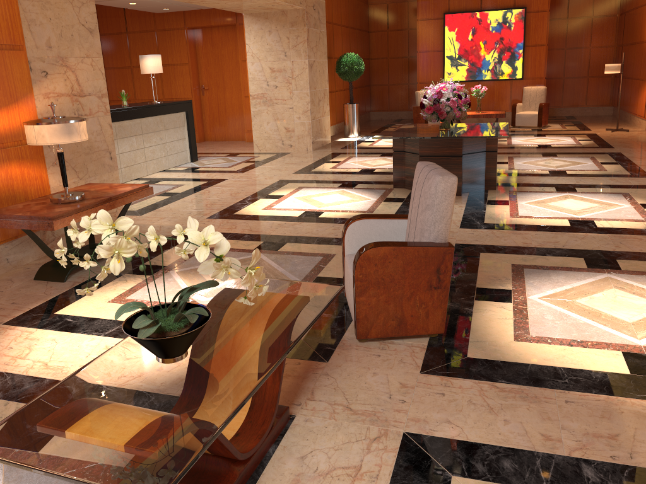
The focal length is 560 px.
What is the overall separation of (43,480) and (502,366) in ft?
7.24

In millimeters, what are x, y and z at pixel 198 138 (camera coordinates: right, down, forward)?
(-3036, -1984, 13620)

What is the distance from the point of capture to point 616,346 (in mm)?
3104

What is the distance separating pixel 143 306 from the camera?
6.71ft

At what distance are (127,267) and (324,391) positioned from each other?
8.70 feet

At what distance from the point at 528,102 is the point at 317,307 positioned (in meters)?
12.8

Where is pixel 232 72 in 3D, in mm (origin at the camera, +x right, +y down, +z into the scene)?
(-2149, -3505, 13269)

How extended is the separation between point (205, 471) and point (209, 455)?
0.06 metres

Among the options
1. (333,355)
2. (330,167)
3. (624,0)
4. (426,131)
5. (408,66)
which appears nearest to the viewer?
(333,355)

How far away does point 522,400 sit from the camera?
8.68 feet

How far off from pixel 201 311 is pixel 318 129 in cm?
991

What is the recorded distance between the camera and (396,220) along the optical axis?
3716 mm

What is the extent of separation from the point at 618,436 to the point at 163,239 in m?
2.04

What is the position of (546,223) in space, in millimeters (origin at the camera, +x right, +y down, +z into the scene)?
(2204, 37, 5525)

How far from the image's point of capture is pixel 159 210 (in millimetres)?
6811

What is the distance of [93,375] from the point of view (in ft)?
6.84

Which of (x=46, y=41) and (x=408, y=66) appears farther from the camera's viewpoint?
(x=408, y=66)

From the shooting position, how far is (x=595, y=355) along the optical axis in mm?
3021

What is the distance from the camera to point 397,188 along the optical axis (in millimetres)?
7435

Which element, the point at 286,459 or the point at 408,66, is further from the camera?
the point at 408,66

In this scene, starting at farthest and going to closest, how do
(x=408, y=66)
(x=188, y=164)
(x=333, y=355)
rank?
(x=408, y=66)
(x=188, y=164)
(x=333, y=355)

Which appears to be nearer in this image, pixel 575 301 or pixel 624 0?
pixel 575 301

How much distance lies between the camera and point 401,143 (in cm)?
730
